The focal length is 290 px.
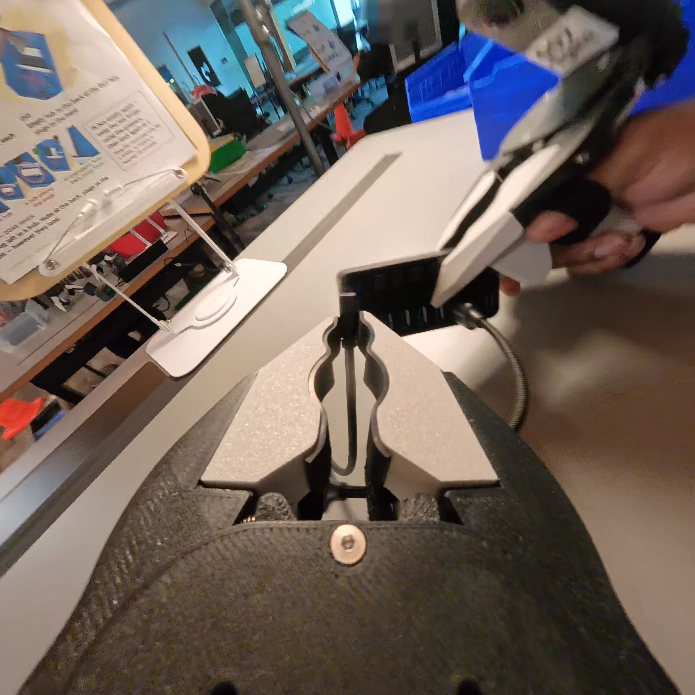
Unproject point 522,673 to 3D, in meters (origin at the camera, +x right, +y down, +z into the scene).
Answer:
(0.023, 0.042, 0.038)

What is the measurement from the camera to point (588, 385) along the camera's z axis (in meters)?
0.188

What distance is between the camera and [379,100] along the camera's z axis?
4463 mm

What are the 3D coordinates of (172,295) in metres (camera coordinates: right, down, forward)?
(-1.434, -0.428, 2.383)

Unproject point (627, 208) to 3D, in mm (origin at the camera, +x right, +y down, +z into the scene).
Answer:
(181, -90, 188)

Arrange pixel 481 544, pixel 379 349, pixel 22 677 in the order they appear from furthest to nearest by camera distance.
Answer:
pixel 22 677 > pixel 379 349 > pixel 481 544

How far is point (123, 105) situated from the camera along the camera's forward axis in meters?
0.358

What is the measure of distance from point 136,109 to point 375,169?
379 mm

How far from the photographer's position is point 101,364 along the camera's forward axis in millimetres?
2609

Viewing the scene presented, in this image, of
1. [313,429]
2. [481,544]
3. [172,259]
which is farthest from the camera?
[172,259]

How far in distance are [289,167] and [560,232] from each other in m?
2.060

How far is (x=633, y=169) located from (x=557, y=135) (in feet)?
0.140

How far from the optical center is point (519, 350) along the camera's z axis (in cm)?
22.1

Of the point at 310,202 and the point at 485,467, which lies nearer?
the point at 485,467

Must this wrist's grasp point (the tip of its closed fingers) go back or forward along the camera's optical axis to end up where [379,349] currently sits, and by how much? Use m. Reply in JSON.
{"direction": "back", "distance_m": 0.046}

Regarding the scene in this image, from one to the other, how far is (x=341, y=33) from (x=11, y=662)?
18.988ft

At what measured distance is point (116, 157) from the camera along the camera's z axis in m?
0.364

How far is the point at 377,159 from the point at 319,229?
0.776 feet

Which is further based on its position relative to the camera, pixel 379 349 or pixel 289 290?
pixel 289 290

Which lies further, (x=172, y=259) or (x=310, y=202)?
(x=172, y=259)

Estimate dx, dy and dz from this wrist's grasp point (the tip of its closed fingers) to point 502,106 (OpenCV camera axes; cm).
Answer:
(18.7, -27.5, 20.0)

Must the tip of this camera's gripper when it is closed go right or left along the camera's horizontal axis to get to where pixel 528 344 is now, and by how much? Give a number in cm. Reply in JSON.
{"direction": "right", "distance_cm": 13.8}

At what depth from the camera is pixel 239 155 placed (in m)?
1.975

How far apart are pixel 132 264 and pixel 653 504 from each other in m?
1.721

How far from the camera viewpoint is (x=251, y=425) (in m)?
0.078

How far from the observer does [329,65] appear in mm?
2239

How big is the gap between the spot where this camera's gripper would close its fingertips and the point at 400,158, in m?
0.533
